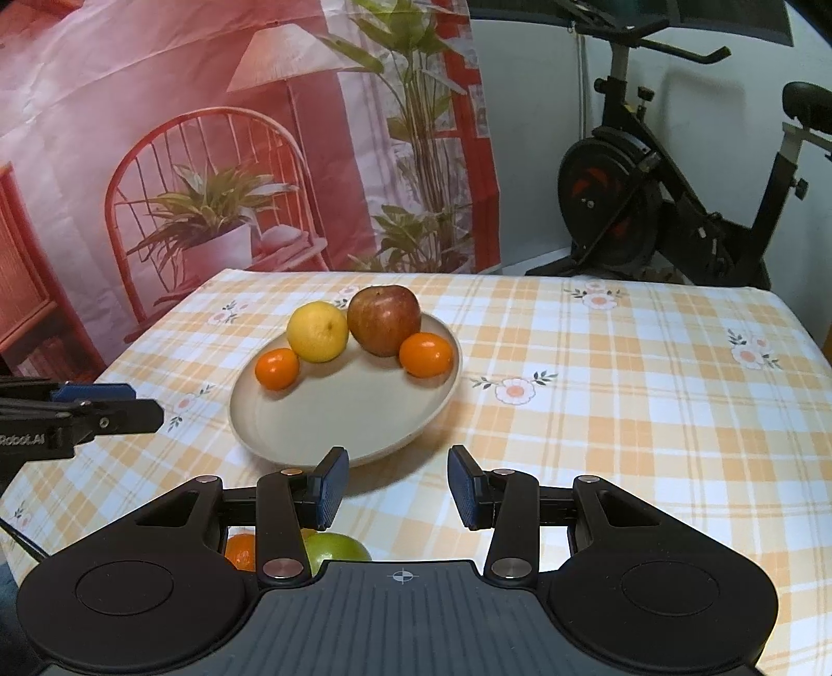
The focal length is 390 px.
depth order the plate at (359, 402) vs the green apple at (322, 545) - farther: plate
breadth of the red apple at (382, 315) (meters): 0.062
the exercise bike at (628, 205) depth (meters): 0.998
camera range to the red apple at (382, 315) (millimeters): 318
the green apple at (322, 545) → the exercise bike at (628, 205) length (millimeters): 1270
